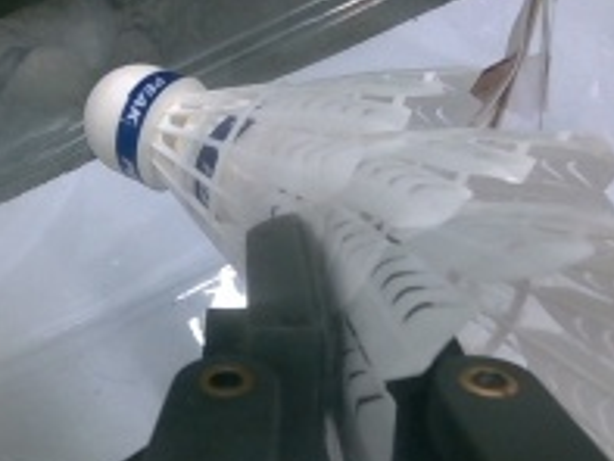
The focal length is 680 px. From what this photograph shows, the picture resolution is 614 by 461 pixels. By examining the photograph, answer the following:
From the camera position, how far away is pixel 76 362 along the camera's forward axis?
22.7 centimetres

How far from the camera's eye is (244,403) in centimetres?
6.7

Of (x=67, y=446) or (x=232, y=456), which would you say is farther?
(x=67, y=446)

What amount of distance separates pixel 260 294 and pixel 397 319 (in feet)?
0.06

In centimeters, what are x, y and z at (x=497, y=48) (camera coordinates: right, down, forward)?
(8.4, -8.2, 31.1)

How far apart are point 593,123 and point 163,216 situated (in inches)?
7.01

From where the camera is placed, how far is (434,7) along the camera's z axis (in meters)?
0.33

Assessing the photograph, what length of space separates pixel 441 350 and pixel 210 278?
0.17 m

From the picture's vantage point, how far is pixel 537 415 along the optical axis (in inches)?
2.60

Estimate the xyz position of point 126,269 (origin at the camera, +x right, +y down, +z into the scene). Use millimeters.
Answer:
(-68, 14, 248)

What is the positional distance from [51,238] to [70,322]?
0.04 m

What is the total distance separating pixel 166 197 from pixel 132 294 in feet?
0.14

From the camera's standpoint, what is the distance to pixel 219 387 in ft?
0.24

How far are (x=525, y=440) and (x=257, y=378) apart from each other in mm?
26

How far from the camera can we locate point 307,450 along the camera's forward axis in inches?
3.10

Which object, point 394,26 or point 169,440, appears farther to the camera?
point 394,26

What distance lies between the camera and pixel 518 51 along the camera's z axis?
0.740 feet

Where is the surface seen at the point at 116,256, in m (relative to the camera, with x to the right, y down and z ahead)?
(-0.072, 0.010, 0.251)

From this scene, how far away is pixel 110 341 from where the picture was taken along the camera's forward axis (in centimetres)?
23.2

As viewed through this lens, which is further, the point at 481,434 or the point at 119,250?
the point at 119,250

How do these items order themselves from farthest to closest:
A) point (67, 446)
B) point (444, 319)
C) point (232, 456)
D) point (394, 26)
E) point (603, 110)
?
1. point (394, 26)
2. point (603, 110)
3. point (67, 446)
4. point (444, 319)
5. point (232, 456)

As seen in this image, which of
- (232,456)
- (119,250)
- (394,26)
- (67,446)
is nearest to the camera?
(232,456)

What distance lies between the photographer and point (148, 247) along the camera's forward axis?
253 mm
